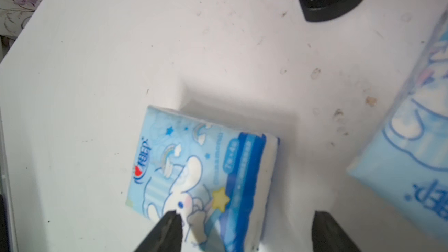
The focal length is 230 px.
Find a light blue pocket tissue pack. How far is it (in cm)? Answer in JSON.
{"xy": [202, 166], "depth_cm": 10.3}
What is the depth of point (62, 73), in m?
0.22
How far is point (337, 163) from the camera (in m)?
0.10
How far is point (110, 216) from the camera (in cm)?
16.3
